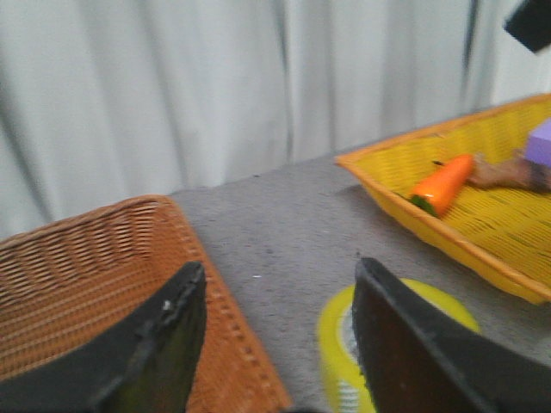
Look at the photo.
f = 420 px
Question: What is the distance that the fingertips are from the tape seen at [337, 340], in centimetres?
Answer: I estimate 20.3 centimeters.

